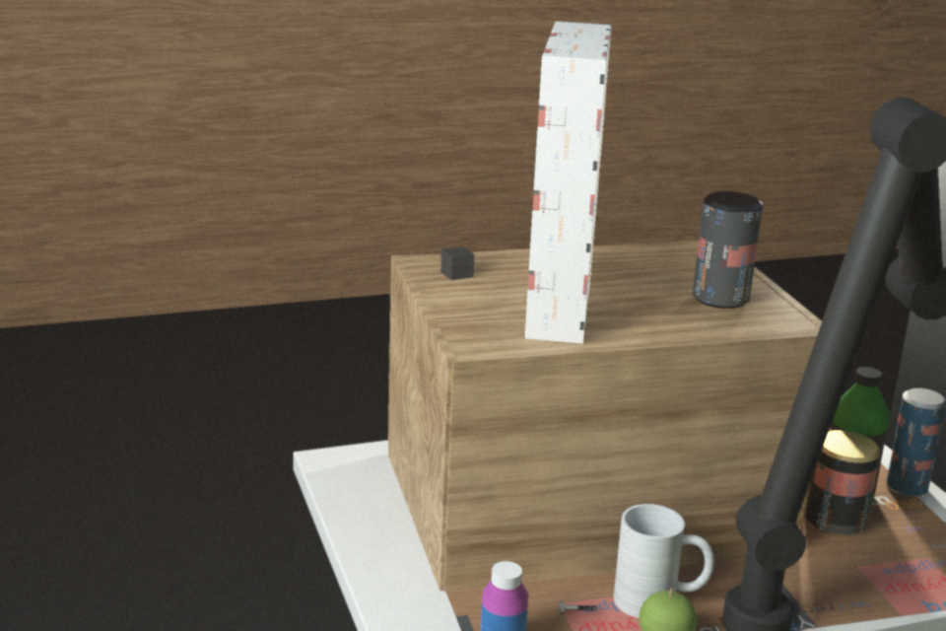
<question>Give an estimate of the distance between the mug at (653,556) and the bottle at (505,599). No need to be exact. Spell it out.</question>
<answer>eighteen centimetres</answer>
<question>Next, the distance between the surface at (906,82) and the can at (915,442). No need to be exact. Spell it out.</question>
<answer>two hundred seventy-five centimetres</answer>
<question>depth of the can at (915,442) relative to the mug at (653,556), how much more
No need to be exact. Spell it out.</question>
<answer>twenty-six centimetres</answer>
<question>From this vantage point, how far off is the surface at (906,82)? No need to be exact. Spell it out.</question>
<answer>four hundred six centimetres</answer>
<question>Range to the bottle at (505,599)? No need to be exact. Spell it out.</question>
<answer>one hundred twenty-eight centimetres</answer>
